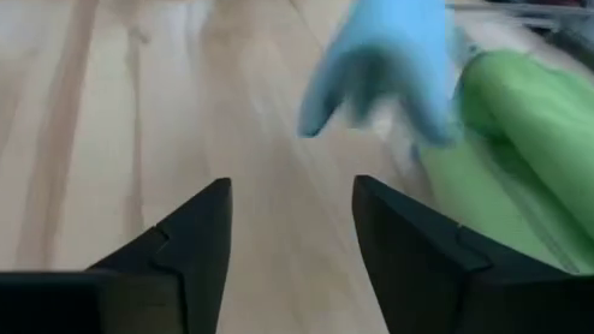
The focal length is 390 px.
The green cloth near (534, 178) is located 189mm from the end effector's fingertips.
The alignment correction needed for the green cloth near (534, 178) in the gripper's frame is 151mm right and 51mm down.
